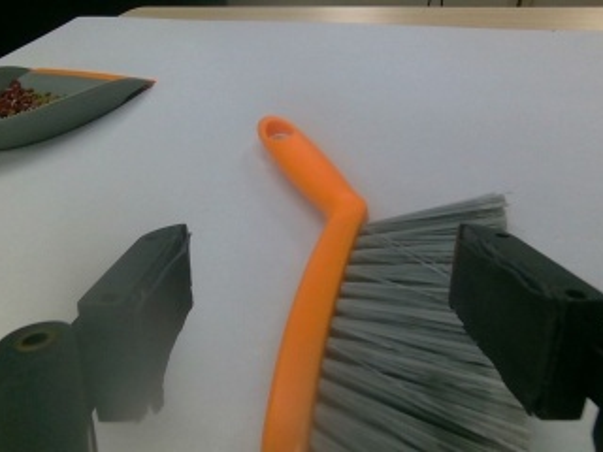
[request] i need the depth for the spot at pixel 32,200
Use centimeters. Round it.
[reply] 26 cm
[request] How far are the spot at pixel 308,338 and the spot at pixel 434,424 from each other? Use centimeters. Round it.
[reply] 5 cm
[request] The spot at pixel 313,223 is how far from the camera? Use centimeters. Round it.
[reply] 21 cm
[request] Is the spot at pixel 142,123 further back in the scene than the spot at pixel 308,338? Return a boolean.
[reply] true
[request] How far does the spot at pixel 460,426 lie from the point of view of this shot? Use centimeters. Round it.
[reply] 11 cm
[request] Find the depth of the spot at pixel 279,328. Use centimeters. Round it.
[reply] 17 cm
[request] the depth at the spot at pixel 434,424? Use centimeters. Round it.
[reply] 12 cm
[request] Please determine how far apart the spot at pixel 142,123 and the spot at pixel 32,200 are. Use centimeters. Round it.
[reply] 10 cm
